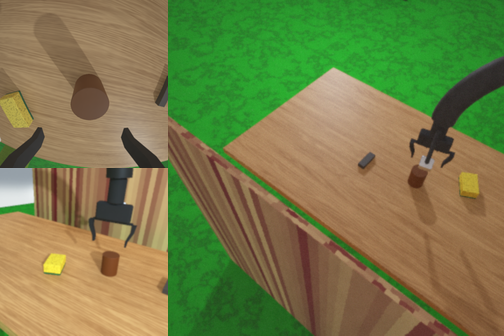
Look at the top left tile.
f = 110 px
Please determine how far apart the sponge near [16, 109] and the block near [166, 91] are.
A. 0.670 m B. 0.350 m
B.
Please determine how far apart the spot at pixel [138, 76] and the cylinder near [89, 98] are.
A. 0.037 m B. 0.131 m C. 0.069 m D. 0.246 m
B.
Please determine how far apart the spot at pixel [25, 19] and the spot at pixel [127, 77] are.
A. 0.085 m B. 0.144 m C. 0.245 m
C.
Please determine how far apart the spot at pixel [19, 117] and the spot at pixel [71, 119] are.
A. 0.126 m B. 0.231 m
A.
Please determine how far apart the spot at pixel [30, 131] and the spot at pixel [82, 165] are.
A. 0.514 m B. 0.250 m C. 0.174 m D. 0.358 m
B.
What depth would a depth sensor at the camera report for the sponge near [16, 109]?
A. 0.100 m B. 0.201 m C. 0.401 m
B.
